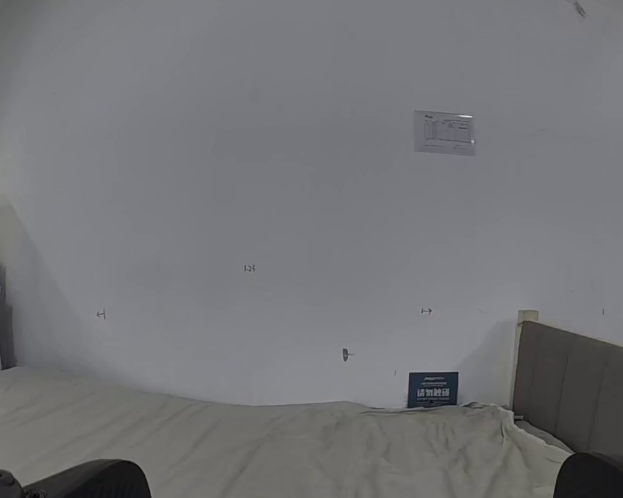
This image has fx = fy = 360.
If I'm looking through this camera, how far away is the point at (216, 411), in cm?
103.9 centimetres
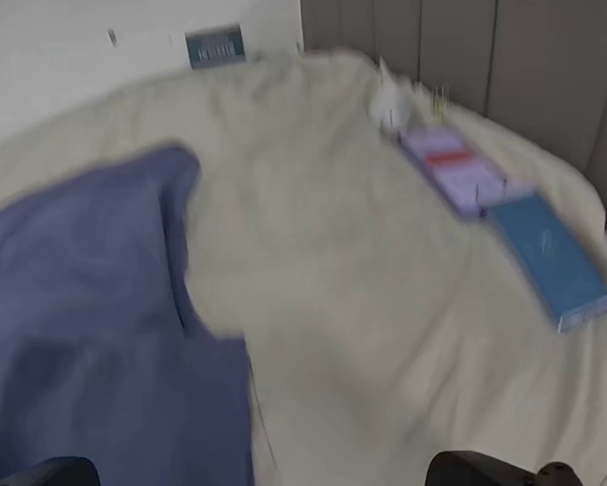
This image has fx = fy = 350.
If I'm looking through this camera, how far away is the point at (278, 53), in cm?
108.9 centimetres
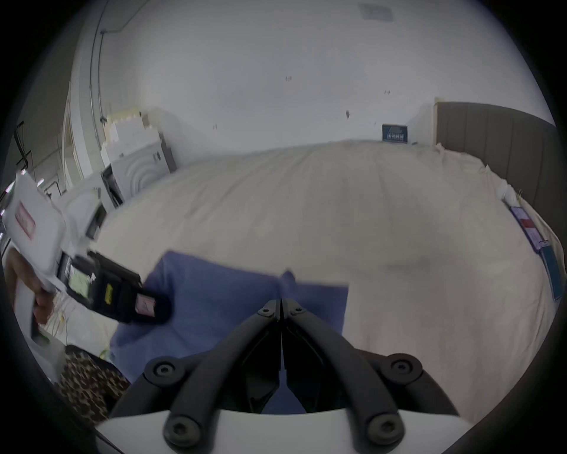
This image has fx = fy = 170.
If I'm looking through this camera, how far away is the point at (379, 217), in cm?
24.1 centimetres
